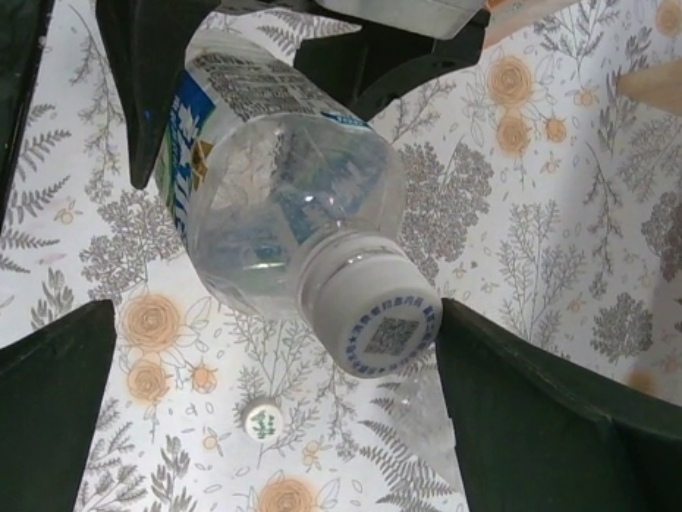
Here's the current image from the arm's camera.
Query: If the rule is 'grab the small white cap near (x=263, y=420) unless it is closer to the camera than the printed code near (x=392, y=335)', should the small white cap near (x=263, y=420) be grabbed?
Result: yes
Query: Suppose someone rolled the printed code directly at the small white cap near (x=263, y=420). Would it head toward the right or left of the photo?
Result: left
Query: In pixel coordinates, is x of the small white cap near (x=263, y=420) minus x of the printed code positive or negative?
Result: negative
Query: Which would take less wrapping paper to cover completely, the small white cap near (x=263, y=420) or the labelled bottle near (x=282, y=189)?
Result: the small white cap
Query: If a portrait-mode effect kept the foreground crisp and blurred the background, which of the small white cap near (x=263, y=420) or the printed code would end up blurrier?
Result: the small white cap
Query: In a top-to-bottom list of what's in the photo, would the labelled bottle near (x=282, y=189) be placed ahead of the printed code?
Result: yes
